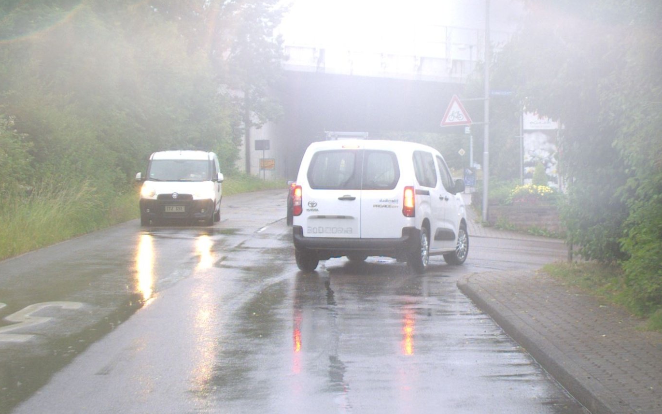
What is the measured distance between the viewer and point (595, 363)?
11.3 m

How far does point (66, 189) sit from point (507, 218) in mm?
10690

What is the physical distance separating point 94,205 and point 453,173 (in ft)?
39.4

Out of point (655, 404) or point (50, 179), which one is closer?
point (655, 404)

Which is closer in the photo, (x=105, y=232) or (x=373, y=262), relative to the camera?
(x=373, y=262)

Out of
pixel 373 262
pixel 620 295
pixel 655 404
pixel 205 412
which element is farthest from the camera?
pixel 373 262

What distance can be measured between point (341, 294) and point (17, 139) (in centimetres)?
930

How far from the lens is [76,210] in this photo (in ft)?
107

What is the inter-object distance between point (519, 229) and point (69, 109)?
10309 mm

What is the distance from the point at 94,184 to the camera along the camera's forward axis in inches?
1367

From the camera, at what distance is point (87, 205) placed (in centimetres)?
3297

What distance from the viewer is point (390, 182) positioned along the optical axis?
2185 cm

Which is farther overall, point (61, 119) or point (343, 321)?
point (61, 119)

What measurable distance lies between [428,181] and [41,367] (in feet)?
51.0

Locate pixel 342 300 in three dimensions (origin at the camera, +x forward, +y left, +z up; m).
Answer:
(21.99, -0.15, -1.23)

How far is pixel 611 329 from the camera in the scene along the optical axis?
43.9 ft

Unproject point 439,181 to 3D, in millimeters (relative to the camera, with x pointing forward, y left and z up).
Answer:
(21839, -1431, 338)

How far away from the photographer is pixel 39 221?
28.2 m

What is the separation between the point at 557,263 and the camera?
20.9 meters

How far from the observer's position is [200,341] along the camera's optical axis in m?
13.8

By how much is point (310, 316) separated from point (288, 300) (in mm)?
377

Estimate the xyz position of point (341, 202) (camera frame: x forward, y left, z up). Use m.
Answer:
(21.96, -0.14, 0.06)

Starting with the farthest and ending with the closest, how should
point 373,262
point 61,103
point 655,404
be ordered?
point 61,103
point 373,262
point 655,404
